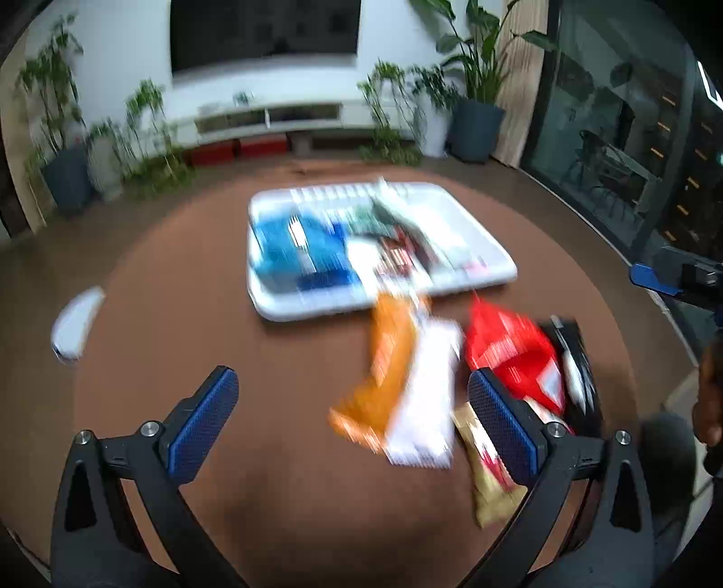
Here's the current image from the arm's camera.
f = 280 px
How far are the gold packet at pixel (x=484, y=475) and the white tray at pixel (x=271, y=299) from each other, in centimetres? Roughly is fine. 22 centimetres
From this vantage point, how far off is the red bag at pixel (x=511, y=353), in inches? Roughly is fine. 7 inches
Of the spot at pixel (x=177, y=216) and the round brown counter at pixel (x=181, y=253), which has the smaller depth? the round brown counter at pixel (x=181, y=253)
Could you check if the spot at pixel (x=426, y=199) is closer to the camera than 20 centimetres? no
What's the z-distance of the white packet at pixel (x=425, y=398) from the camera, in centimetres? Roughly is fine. 19 centimetres
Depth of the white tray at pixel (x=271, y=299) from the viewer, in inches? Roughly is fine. 9 inches
